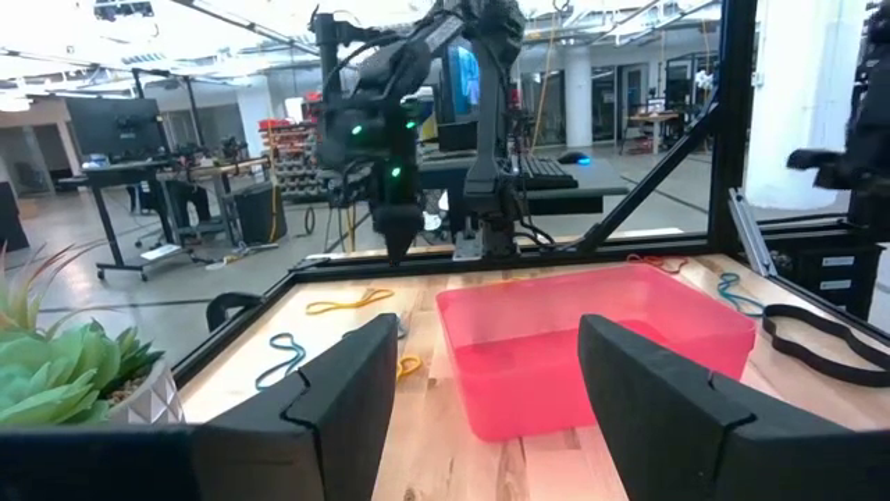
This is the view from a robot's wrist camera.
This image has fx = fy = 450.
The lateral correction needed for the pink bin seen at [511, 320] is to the right.
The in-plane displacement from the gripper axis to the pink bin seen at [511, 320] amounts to 57 mm right and 183 mm down.
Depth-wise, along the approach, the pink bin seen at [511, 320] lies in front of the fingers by 347 mm.
